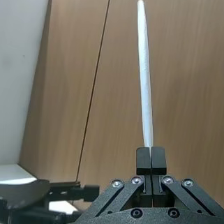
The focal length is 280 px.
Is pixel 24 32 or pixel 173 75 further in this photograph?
pixel 24 32

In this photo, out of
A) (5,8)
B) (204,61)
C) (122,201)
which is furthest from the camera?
(5,8)

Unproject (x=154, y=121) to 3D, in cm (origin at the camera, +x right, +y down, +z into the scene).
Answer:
(8.8, 2.0, 56.1)

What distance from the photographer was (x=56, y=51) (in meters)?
0.873

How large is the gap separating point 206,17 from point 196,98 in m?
0.153

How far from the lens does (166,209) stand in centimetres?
12.0

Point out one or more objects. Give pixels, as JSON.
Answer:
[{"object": "straw", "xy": [145, 73]}]

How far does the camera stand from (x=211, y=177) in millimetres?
458

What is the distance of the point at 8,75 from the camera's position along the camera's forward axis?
35.70 inches

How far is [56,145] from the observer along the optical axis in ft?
2.724

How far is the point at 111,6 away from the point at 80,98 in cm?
25.9

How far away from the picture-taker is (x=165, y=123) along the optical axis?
54.0cm

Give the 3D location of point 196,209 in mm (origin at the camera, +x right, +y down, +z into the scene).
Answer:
(41, 47, 132)

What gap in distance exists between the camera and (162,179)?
15.2 cm

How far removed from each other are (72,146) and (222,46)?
48.1 centimetres

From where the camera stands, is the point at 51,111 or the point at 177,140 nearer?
the point at 177,140

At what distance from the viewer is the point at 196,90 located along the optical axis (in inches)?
19.32

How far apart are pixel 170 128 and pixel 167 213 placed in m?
0.423
